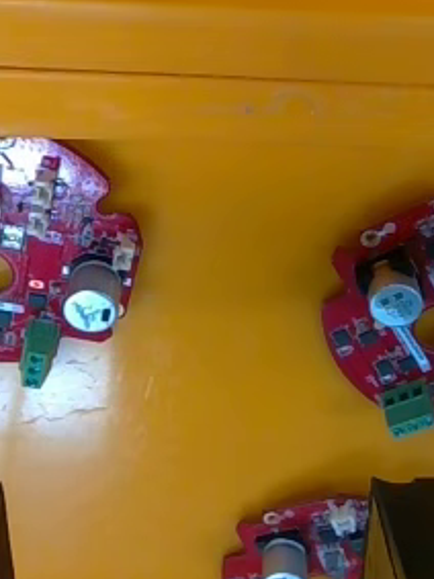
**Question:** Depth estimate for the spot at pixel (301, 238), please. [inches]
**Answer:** I'd say 10.2 inches.

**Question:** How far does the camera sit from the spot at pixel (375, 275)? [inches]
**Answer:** Roughly 9.9 inches from the viewpoint.

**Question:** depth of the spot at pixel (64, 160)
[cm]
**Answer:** Somewhere near 22.8 centimeters.

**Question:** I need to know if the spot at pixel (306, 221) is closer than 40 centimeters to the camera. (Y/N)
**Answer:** Y

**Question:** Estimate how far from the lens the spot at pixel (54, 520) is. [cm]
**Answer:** 31.7 centimeters.

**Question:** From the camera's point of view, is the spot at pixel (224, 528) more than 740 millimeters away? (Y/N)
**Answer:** N

